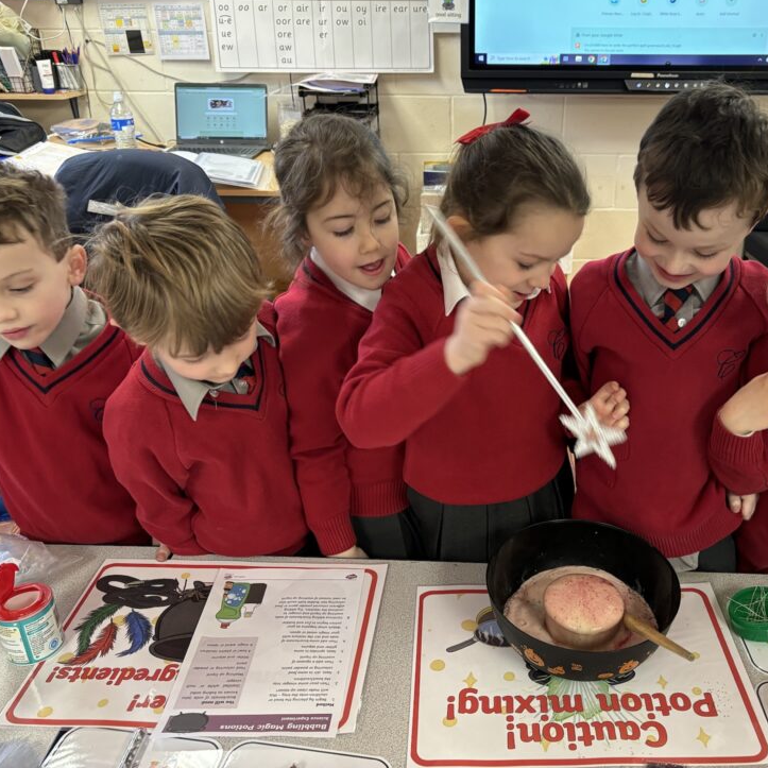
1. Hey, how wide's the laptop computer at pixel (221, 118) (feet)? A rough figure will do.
About 1 ft
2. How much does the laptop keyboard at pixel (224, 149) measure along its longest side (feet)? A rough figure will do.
About 1 ft
